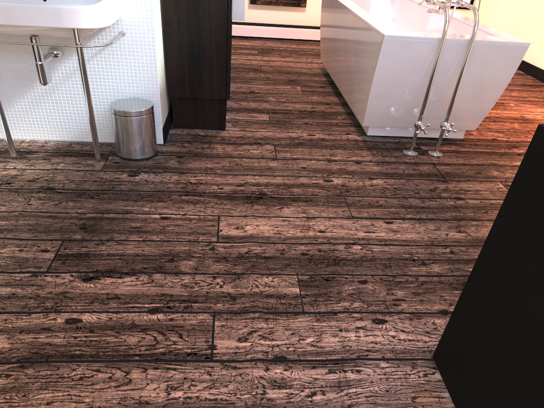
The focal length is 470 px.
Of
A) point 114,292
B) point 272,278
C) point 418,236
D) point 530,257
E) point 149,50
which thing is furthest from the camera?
point 149,50

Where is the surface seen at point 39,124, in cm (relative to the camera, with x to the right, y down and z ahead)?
(-129, -54, 261)

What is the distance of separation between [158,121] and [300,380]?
5.84 ft

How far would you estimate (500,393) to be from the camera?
3.65 ft

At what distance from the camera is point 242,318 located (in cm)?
156

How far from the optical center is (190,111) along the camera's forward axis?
2885mm

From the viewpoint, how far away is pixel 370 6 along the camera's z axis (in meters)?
4.28

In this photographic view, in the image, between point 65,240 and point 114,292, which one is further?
point 65,240

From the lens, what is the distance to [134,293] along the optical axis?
1.63 metres

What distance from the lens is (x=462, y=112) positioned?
286 cm

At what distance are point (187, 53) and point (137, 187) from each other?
91 centimetres

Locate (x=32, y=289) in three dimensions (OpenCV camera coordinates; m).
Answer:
(-0.82, 0.23, 1.61)

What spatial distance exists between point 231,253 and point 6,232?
906mm

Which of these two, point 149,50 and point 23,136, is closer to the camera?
point 149,50

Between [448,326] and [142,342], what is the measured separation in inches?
36.1

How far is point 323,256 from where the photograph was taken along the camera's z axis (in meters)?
1.88

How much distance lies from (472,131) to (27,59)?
2.77 m

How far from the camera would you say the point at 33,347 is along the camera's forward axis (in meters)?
1.41

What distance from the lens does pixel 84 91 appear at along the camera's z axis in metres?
2.20

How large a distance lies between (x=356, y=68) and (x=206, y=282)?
1.94 metres

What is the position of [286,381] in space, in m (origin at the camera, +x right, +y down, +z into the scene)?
(0.04, 0.46, 1.37)

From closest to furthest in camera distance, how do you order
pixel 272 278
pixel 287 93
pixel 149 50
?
pixel 272 278 < pixel 149 50 < pixel 287 93

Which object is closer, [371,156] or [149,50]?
[149,50]
